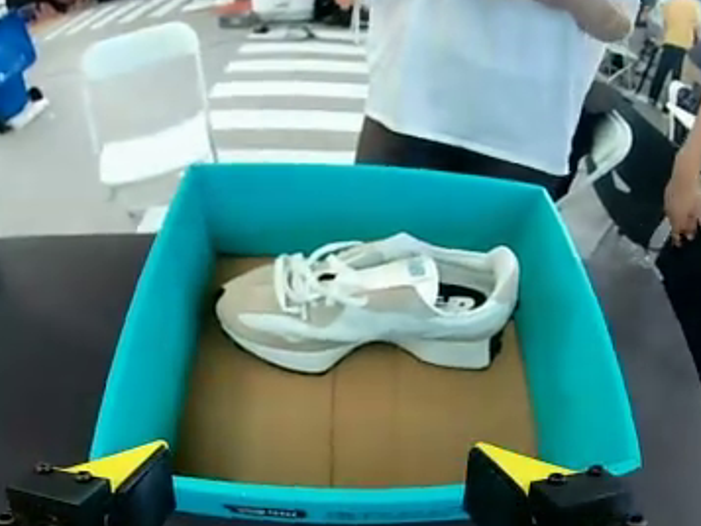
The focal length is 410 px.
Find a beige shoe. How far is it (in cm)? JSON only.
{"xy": [374, 299], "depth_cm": 33.2}
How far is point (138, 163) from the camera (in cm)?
117.9
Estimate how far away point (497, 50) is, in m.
0.446
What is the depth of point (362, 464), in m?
0.351
